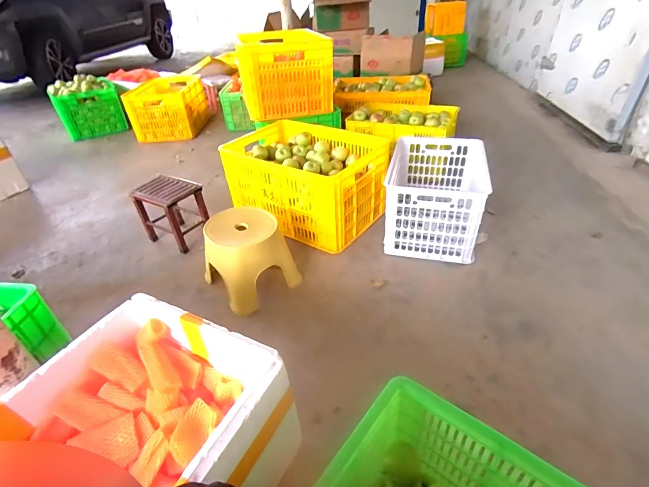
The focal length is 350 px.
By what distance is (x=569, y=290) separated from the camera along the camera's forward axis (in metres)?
1.054

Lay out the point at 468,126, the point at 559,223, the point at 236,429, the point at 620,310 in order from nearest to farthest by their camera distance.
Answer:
the point at 236,429 → the point at 620,310 → the point at 559,223 → the point at 468,126

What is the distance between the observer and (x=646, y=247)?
4.114ft

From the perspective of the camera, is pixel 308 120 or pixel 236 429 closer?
pixel 236 429

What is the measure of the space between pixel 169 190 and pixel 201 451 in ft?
3.590

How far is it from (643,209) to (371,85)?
154.7 cm

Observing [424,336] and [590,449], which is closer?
[590,449]

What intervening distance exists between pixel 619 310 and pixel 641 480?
461mm

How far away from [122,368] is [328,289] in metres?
0.649

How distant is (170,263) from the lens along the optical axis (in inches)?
53.57

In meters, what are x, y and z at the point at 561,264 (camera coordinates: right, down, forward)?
(0.793, 0.071, 1.180)

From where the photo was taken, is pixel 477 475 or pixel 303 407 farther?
pixel 303 407

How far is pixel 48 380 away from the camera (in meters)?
0.648

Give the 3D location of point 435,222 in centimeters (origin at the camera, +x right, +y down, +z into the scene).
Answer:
(38.6, -7.2, 122.1)

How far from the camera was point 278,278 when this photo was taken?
123.1 cm

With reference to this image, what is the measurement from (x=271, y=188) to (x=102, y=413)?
91.8 centimetres

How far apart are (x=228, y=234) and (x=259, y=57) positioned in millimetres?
970

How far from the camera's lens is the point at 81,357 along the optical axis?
2.244ft

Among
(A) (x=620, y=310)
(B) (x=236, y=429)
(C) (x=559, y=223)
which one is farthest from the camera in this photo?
(C) (x=559, y=223)

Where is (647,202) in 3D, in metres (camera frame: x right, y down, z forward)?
(1.345, -0.171, 1.467)

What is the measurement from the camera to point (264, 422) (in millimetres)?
601

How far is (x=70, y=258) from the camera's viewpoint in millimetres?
1404

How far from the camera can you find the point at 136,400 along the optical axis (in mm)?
693
